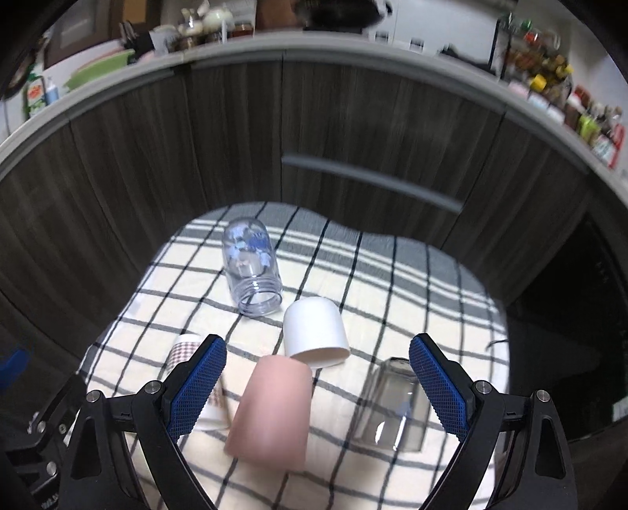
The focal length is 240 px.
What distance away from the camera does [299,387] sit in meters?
0.202

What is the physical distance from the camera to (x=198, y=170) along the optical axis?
2.823 ft

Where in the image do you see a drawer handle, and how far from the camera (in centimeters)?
(370, 175), 67.0 centimeters

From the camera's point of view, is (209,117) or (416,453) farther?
(209,117)

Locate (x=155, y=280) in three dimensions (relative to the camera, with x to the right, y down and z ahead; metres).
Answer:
(-0.257, 0.016, 0.321)

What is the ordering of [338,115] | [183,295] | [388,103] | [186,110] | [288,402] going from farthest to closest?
[186,110] > [338,115] > [388,103] > [183,295] > [288,402]

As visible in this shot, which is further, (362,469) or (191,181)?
(191,181)

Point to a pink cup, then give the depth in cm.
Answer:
[271, 412], 17.6 cm

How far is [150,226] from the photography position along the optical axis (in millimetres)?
713

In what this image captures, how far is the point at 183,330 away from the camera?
0.908 feet

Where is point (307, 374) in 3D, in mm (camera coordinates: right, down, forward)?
(-10, 101, 219)

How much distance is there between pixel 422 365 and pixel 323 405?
0.611 ft

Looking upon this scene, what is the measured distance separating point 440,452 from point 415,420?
6.0 cm

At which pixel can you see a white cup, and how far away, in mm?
(314, 330), 230 mm

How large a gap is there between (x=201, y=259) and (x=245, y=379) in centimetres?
20.5

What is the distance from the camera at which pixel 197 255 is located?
1.176ft

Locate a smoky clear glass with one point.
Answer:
(393, 408)

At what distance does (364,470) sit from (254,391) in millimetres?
152

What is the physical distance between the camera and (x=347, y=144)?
623 millimetres

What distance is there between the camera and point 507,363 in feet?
0.888

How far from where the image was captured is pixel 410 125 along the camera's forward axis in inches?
20.20
